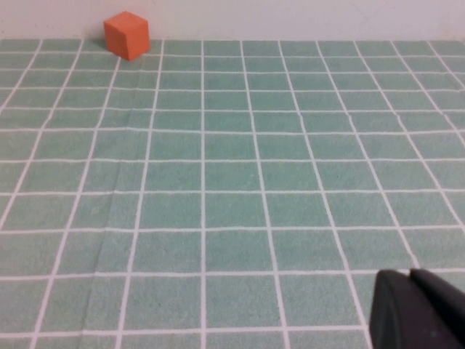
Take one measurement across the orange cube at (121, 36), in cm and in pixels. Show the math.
Physical size: about 5.2 cm
Edge pixels: (104, 38), (149, 34)
Size in the image = sqrt((149 - 104)^2 + (38 - 34)^2) = 45 px
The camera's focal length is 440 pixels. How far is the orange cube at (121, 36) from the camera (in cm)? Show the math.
Depth = focal length * physical size / size in the image = 440 * 5.2 / 45 = 50.8 cm
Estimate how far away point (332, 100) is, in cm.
47.4
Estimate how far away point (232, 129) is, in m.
0.422
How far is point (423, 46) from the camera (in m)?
0.579
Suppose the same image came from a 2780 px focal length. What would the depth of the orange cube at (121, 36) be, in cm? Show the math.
Depth = focal length * physical size / size in the image = 2780 * 5.2 / 45 = 321.2 cm
